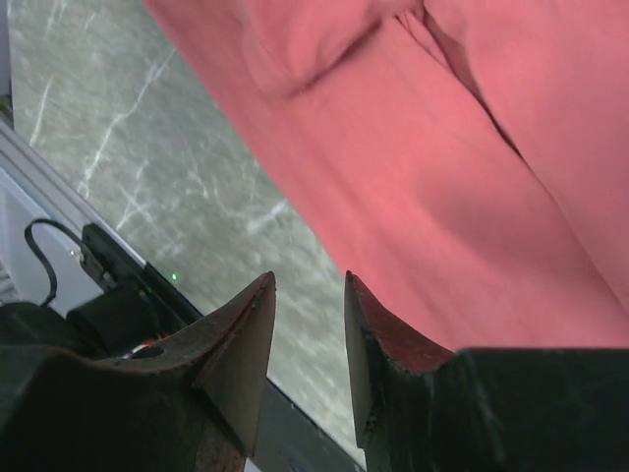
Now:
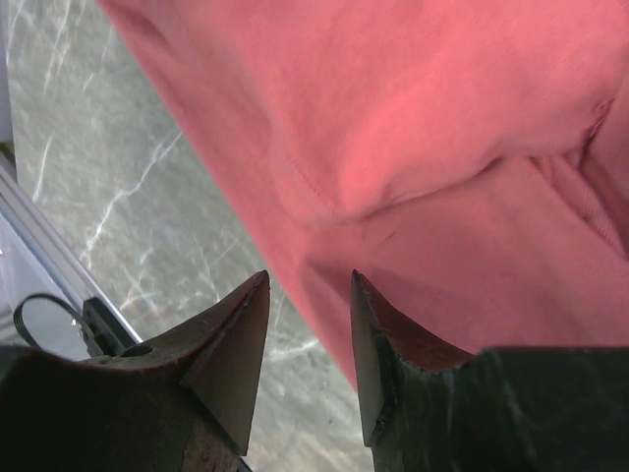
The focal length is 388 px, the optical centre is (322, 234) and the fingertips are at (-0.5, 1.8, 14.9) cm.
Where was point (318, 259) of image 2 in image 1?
[280, 126]
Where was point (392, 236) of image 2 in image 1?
[327, 98]
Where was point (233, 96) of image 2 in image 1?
[215, 13]
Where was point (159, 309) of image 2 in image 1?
[153, 217]
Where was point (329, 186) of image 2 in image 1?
[284, 57]
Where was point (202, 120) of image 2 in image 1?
[190, 34]
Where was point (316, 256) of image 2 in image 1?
[278, 123]
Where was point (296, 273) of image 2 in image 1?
[265, 143]
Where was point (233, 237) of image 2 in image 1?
[216, 132]
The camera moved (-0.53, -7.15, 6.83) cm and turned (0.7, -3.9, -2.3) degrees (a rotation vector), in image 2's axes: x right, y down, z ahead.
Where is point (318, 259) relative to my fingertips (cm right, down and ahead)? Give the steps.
In image 1: (280, 126)
Lens distortion: small
Without the rotation = (280, 126) rotated by (-0.7, 3.9, 2.3) degrees = (311, 131)
Parallax in y = 131 - 259 = -128 px
Pixels from centre = 131 - 234 = -103 px
Depth = (focal length × move down - pixels from centre × move ahead) / parallax = (388 × (-7.15) - (-103) × 6.83) / (-128) = (-2774.2 - (-703.49)) / (-128) = -2070.71 / (-128) = 16.2 cm
Right of the camera = (x - centre x) × depth / focal length = (318 - 322) × 16.2 / 388 = -0.2 cm
Down from the camera = (y - centre y) × depth / focal length = (259 - 234) × 16.2 / 388 = 1.0 cm
From the fingertips = (right, down, depth) - fingertips = (-0.2, 1.0, 16.2) - (-0.5, 1.8, 14.9) = (0.3, -0.8, 1.3) cm
Between the fingers? maybe
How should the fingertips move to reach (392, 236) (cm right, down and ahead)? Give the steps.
In image 1: (327, 98)
Lens distortion: small
Without the rotation = (327, 98) rotated by (-0.7, 3.9, 2.3) degrees = (359, 104)
Parallax in y = 104 - 236 = -132 px
Pixels from centre = 104 - 234 = -130 px
Depth = (focal length × move down - pixels from centre × move ahead) / parallax = (388 × (-7.15) - (-130) × 6.83) / (-132) = (-2774.2 - (-887.9)) / (-132) = -1886.3 / (-132) = 14.3 cm
Right of the camera = (x - centre x) × depth / focal length = (392 - 322) × 14.3 / 388 = 2.6 cm
Down from the camera = (y - centre y) × depth / focal length = (236 - 234) × 14.3 / 388 = 0.1 cm
From the fingertips = (right, down, depth) - fingertips = (2.6, 0.1, 14.3) - (-0.5, 1.8, 14.9) = (3.1, -1.7, -0.6) cm
Between the fingers? maybe
